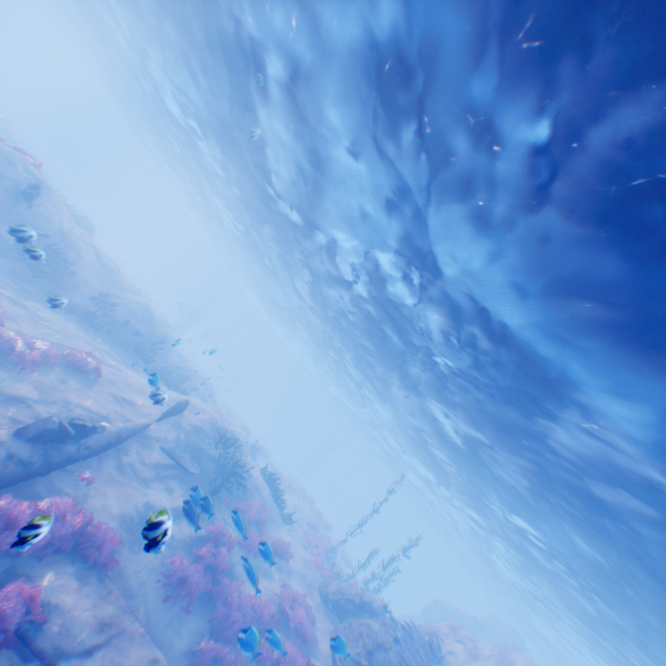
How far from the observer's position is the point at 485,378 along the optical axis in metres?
13.0

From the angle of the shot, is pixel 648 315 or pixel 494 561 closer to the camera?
pixel 648 315

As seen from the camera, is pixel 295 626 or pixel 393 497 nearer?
pixel 295 626

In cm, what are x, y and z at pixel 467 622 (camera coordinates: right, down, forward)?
(1294, 2782, 3197)

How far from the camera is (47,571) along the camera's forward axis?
7.08 m

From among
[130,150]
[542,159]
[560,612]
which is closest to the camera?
[542,159]

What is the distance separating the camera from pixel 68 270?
17.2m

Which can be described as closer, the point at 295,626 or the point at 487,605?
the point at 295,626

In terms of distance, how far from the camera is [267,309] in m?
53.4

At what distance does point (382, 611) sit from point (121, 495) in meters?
12.5

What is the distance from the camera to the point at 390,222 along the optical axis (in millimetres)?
11711

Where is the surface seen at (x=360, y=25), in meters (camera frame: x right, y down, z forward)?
(0.65, -7.25, 7.85)

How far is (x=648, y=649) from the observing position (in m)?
16.1

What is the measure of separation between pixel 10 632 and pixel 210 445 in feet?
31.6

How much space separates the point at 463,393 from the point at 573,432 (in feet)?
16.4

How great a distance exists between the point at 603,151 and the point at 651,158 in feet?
2.27

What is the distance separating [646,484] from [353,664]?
11.4 metres

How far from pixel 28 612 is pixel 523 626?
183ft

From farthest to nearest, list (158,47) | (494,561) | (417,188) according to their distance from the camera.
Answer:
(494,561), (158,47), (417,188)

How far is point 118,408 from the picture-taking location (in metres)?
12.5

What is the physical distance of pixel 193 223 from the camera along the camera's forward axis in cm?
6481

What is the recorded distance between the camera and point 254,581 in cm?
801

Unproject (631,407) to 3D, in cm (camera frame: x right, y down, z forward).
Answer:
(742, 185, 829)
